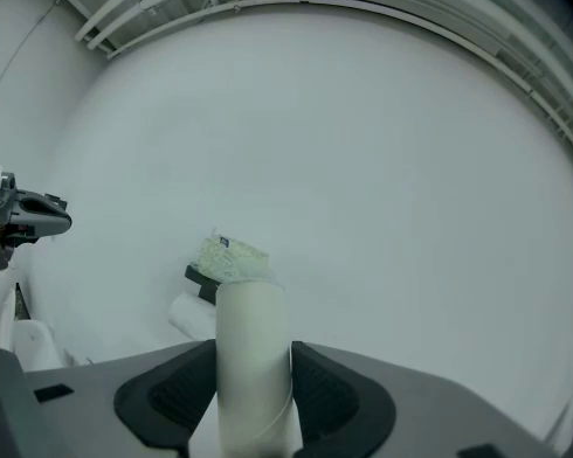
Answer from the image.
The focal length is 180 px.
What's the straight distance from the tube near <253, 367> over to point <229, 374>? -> 1.7 cm
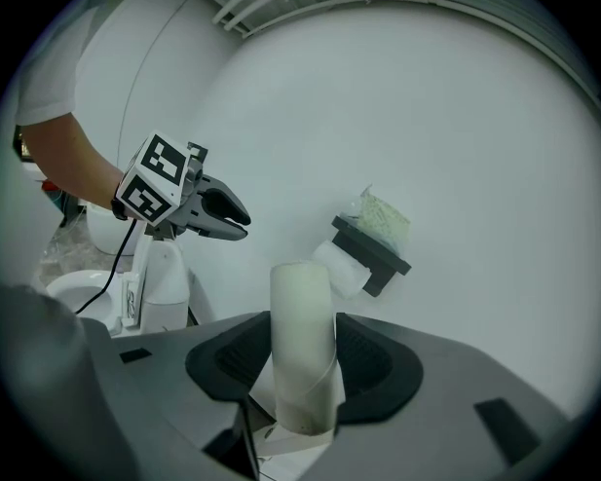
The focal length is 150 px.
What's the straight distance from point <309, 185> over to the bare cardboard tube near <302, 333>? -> 38.7 cm
